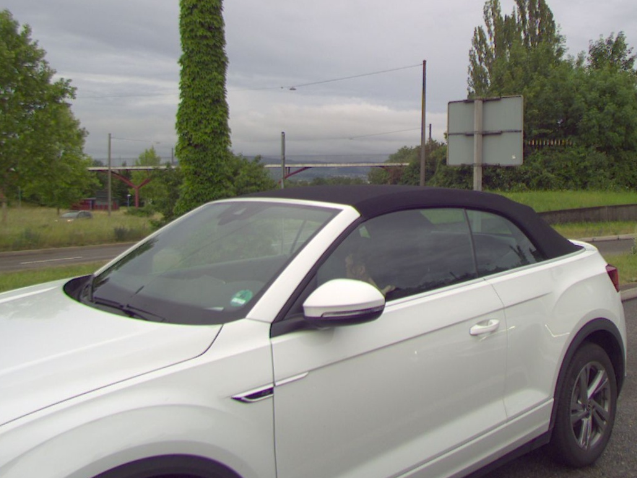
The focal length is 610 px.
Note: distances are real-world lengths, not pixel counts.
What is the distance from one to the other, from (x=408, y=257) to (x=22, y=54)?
31.0 m

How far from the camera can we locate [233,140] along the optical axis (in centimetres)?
1471

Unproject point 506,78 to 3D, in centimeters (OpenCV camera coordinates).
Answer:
(1057, -866, 3331)

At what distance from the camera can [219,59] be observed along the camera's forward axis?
14.4 m

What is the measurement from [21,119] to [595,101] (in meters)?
29.0

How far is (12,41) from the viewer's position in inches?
1178

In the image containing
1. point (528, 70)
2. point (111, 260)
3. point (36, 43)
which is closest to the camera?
point (111, 260)

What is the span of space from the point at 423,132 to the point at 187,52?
2962cm

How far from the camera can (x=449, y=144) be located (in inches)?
575

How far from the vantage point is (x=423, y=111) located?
41806 millimetres

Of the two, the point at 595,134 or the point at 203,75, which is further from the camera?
the point at 595,134

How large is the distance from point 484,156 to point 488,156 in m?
0.09

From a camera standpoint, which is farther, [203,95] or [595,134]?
[595,134]

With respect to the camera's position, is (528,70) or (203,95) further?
(528,70)

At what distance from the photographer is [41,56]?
99.7ft

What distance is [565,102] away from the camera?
32466mm

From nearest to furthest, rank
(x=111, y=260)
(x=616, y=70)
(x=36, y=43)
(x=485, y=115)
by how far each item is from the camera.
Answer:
(x=111, y=260) → (x=485, y=115) → (x=36, y=43) → (x=616, y=70)

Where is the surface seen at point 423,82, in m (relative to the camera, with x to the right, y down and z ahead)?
(7.29, -10.48, 41.58)

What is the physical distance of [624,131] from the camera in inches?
1237

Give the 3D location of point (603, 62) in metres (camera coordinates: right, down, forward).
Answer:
(17.06, -10.13, 35.08)

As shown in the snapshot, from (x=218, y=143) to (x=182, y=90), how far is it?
4.74ft

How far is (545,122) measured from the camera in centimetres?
3272

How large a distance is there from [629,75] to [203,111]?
27282mm
